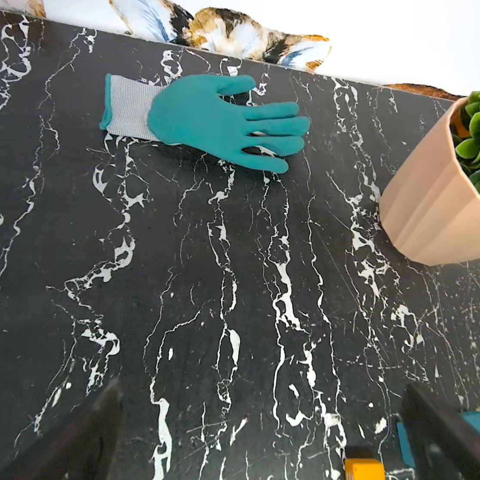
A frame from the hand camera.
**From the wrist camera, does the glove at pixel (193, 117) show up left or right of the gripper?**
left

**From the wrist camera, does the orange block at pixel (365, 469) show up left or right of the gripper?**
right

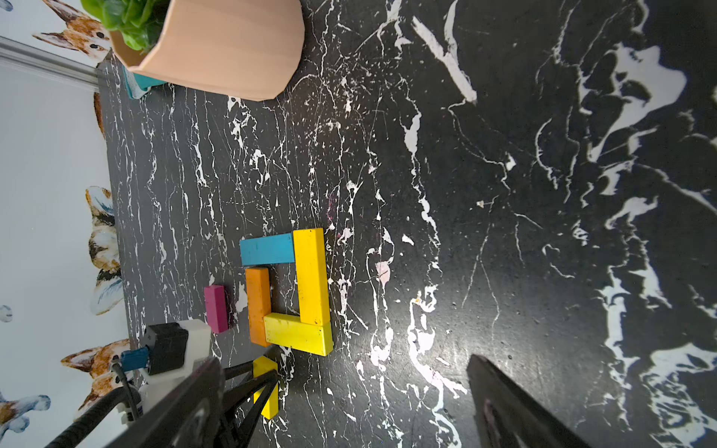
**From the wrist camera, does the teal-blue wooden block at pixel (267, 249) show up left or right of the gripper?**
left

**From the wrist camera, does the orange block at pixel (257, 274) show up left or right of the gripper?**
left

